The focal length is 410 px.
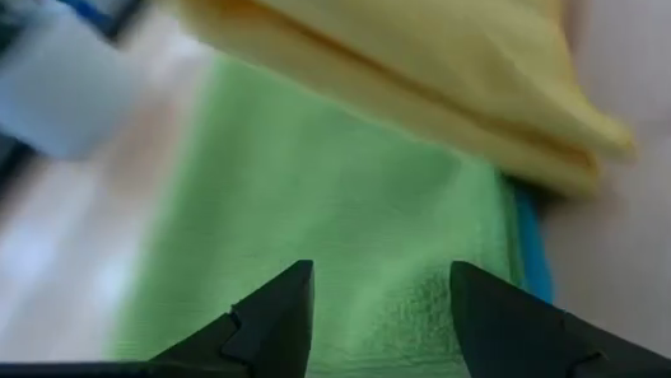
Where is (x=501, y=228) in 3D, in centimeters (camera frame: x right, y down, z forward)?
(5.0, 1.2, 12.2)

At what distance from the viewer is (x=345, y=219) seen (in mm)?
164

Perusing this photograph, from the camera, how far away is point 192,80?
0.318m

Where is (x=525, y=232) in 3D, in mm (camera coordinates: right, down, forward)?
(62, 14, 133)

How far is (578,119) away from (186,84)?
27.6cm

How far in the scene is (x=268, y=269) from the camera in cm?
16.8

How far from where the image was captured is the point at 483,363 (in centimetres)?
8.4

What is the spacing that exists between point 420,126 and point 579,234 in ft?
0.236

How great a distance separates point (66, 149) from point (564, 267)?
34.3 cm

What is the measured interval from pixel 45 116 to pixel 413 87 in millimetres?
294

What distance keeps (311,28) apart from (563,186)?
9.5 centimetres

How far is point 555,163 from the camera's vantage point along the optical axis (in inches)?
4.99

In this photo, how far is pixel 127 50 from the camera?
1.342 ft

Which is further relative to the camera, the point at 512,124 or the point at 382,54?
the point at 512,124

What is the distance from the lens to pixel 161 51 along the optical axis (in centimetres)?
37.3

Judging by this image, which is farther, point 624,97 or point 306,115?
point 306,115

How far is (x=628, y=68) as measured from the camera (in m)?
0.163

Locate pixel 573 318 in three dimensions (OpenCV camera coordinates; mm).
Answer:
(42, 23, 70)

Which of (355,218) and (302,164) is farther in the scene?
(302,164)

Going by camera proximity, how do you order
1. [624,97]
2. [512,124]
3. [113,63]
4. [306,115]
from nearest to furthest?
[512,124] → [624,97] → [306,115] → [113,63]

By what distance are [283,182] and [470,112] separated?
0.100 metres

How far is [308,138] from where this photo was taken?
0.200 meters

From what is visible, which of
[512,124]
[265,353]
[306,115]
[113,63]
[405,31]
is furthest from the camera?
[113,63]
